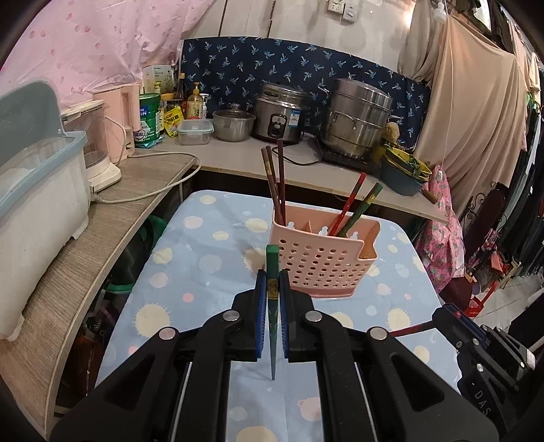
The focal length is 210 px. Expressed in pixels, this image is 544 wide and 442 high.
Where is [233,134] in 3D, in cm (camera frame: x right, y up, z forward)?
(-16.4, 35.6, 80.9)

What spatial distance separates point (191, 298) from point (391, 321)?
38.0 cm

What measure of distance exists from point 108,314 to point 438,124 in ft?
5.45

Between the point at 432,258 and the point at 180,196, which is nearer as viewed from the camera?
the point at 180,196

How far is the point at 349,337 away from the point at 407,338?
38.0 centimetres

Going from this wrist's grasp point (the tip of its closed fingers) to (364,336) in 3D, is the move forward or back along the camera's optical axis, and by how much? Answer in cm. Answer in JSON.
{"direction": "back", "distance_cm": 6.7}

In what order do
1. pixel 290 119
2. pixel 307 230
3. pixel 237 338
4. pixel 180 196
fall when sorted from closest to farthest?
pixel 237 338 → pixel 307 230 → pixel 180 196 → pixel 290 119

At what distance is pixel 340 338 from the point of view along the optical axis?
0.202 feet

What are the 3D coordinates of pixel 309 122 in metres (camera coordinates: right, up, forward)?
(0.208, 0.555, 1.083)

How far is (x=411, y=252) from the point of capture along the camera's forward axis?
51.5cm

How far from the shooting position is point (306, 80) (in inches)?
35.83

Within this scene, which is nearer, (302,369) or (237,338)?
(237,338)

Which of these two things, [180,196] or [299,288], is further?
[180,196]

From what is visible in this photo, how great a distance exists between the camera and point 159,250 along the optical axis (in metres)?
0.38

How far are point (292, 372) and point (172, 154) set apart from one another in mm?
658

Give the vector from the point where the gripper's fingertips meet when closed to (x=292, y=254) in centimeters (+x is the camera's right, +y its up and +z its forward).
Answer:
(2.9, -1.6, 17.8)

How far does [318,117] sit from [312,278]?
1008 millimetres

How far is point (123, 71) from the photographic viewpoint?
19.17 inches

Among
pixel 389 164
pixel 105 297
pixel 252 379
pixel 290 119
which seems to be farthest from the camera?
pixel 290 119

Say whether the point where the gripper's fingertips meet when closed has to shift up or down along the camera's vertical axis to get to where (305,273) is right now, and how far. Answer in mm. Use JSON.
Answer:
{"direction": "down", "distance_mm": 51}

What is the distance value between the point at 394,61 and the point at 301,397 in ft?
5.11

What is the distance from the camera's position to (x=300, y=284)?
34.9 cm

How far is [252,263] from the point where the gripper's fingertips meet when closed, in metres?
0.28

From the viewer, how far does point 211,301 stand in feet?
1.06

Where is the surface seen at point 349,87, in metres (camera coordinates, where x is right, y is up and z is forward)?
(0.296, 0.512, 0.648)

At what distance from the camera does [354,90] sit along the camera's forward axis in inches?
25.31

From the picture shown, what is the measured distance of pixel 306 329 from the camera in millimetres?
70
